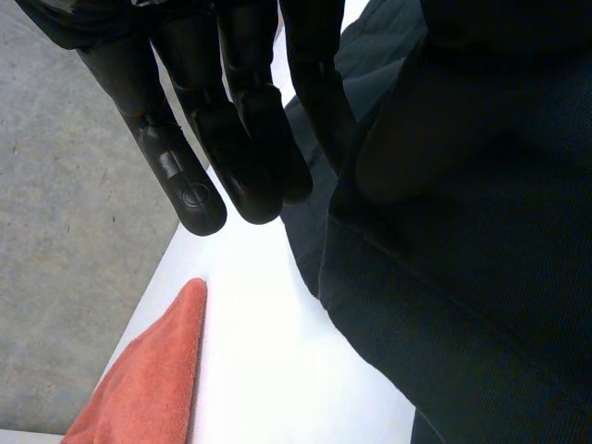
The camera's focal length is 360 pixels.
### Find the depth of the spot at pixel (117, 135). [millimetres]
It's 585 mm away.

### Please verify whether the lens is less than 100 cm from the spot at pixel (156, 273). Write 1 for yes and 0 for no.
1

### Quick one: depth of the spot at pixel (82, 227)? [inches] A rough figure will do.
Around 23 in.

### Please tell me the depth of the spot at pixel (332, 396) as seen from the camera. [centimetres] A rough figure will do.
About 22 cm from the camera.

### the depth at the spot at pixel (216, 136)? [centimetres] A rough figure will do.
Looks like 13 cm.

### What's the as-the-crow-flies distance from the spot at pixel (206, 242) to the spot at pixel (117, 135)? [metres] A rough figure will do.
It comes to 0.26 m.

